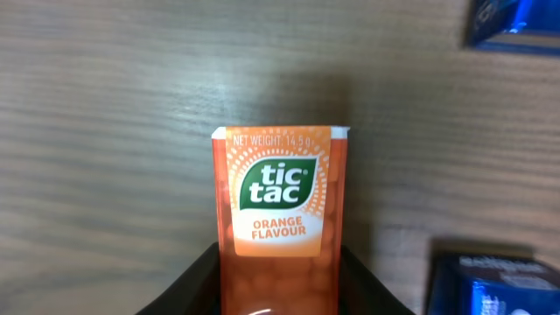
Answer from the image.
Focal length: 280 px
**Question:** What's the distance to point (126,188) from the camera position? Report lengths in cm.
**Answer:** That's 11.1 cm.

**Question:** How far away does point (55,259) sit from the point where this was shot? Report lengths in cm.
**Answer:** About 11.5 cm from the camera.

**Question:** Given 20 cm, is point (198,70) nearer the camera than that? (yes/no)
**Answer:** yes

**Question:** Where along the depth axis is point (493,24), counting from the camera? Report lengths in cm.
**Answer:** Somewhere near 8.9 cm.

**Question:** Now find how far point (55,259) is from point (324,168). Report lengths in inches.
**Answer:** Just about 4.6 in.

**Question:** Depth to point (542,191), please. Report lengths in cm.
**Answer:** I'd say 11.0 cm.

